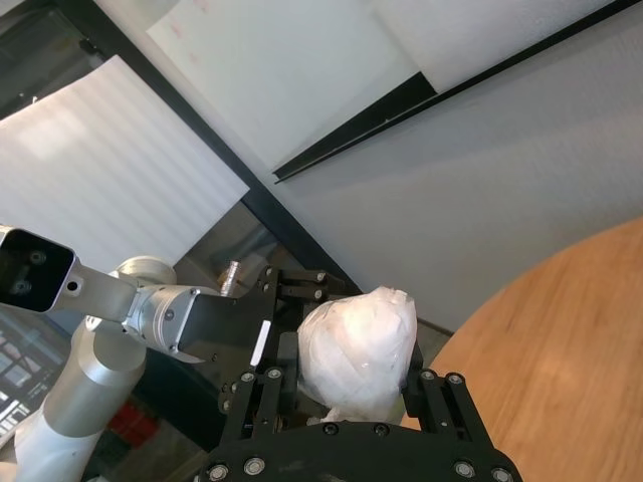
How far away from the viewer does the surface at (x=97, y=40) sit?
Answer: 6.5 feet
Distance of the surface at (x=444, y=77) from camera < 3 feet?
Answer: Yes
Tell me if the surface at (x=383, y=273) is farther away than the surface at (x=148, y=267).
Answer: Yes
Is it more than 9 feet from the camera to the surface at (x=399, y=227)?
Answer: No
Tell me whether the surface at (x=150, y=375) is closer to the camera than the surface at (x=443, y=317).
Answer: No
Estimate how far the surface at (x=148, y=267) lies from the surface at (x=444, y=77) in the physical scene.
Answer: 1.6 feet
Estimate the distance that separates the surface at (x=150, y=375) and the surface at (x=443, y=317).
Answer: 5.4 feet
